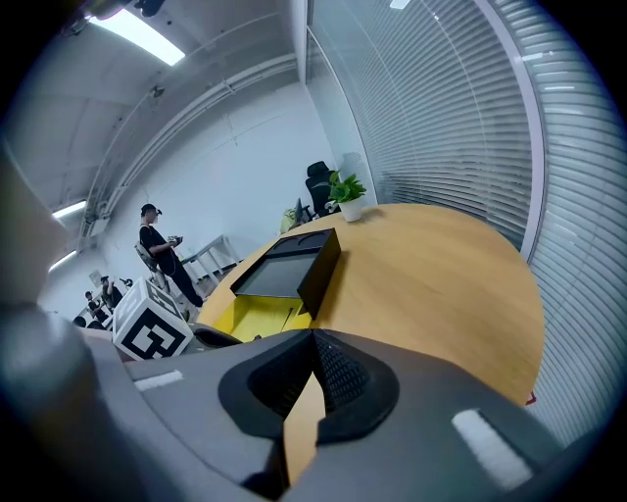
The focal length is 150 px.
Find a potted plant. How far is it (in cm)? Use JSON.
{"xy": [347, 192], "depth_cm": 58.0}
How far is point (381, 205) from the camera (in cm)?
72.3
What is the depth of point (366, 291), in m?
0.281
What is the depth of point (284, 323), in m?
0.269
